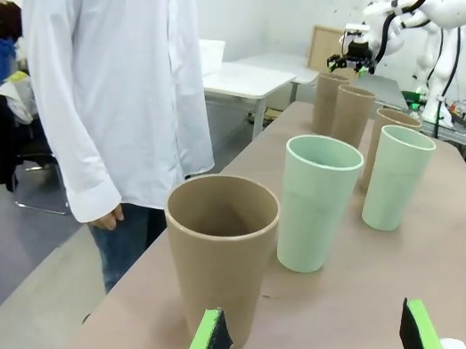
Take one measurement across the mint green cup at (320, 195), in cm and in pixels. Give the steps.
Actual span ≈ 17.0 cm
Edge pixels: (314, 271), (326, 137)
Apparent span = √((326 - 314)² + (271 - 137)²) = 135 px
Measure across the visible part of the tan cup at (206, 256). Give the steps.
Actual span ≈ 7.4 cm
Edge pixels: (171, 251), (266, 267)
Apparent span = √((266 - 171)² + (267 - 251)²) = 96 px
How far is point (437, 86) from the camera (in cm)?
178.1
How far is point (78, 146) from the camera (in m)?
0.47
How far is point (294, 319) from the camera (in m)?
0.35
